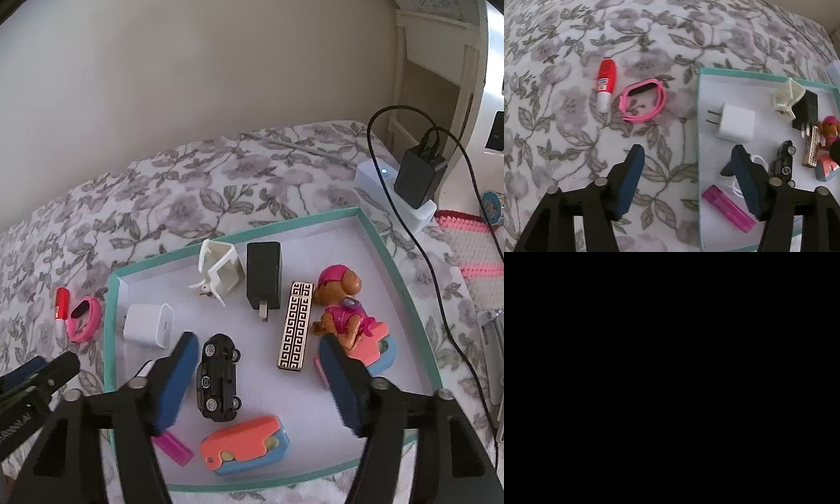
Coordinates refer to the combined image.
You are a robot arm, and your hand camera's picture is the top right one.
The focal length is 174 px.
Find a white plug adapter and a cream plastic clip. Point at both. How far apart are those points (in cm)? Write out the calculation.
White plug adapter: pixel (734, 121), depth ≈ 19.4 cm
Cream plastic clip: pixel (786, 94), depth ≈ 20.3 cm
Difference across the image ≈ 8.4 cm
Depth difference = 20.3 - 19.4 = 0.9 cm
Straight-line distance = √(difference across the image² + depth difference²) = √(8.4² + 0.9²) = 8.4 cm
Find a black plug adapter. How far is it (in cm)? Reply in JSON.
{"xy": [806, 113], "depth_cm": 20.4}
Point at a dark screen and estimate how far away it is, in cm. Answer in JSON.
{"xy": [643, 88], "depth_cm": 21.7}
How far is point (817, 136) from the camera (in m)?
0.213
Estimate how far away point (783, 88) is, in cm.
21.5
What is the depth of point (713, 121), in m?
0.203
